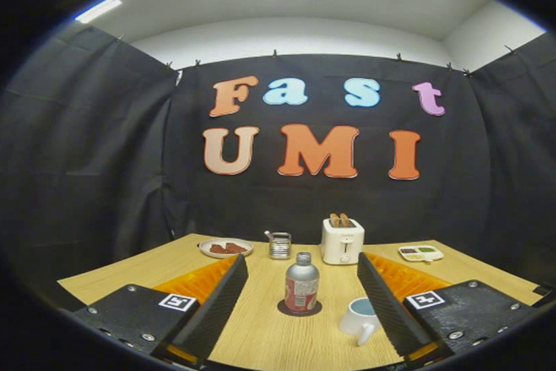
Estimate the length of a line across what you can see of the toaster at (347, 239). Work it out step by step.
Actual size ≈ 14.3 cm
Opposite edges: (321, 237), (363, 241)
Apparent size = sqrt((363 - 321)^2 + (241 - 237)^2) = 42 px
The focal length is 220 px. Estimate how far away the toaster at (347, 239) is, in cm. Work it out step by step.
Depth = focal length * actual size / apparent size = 220 * 14.3 / 42 = 74.9 cm
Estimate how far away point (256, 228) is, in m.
1.103
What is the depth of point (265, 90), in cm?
111.2
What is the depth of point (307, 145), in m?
1.069
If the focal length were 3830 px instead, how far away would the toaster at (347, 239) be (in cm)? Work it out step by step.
Depth = focal length * actual size / apparent size = 3830 * 14.3 / 42 = 1304.0 cm
